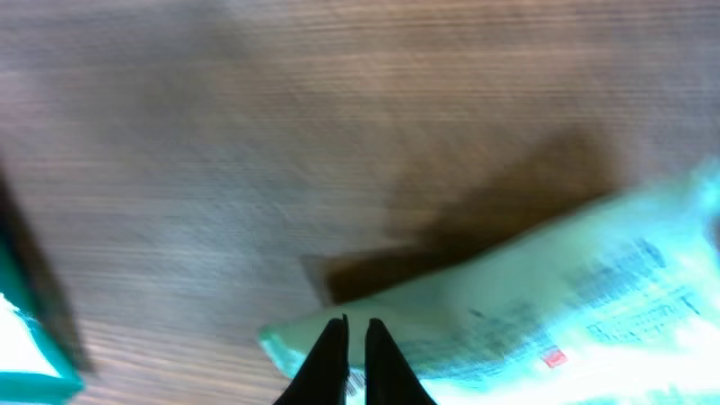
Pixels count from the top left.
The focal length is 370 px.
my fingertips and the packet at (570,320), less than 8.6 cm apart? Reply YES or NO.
YES
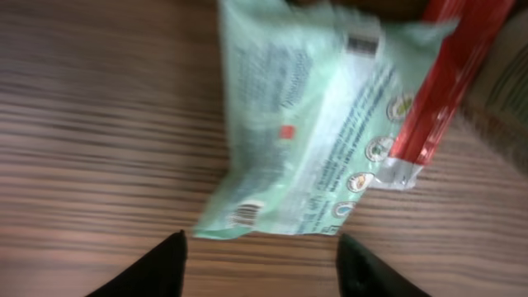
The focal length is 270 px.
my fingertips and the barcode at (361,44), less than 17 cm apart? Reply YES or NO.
YES
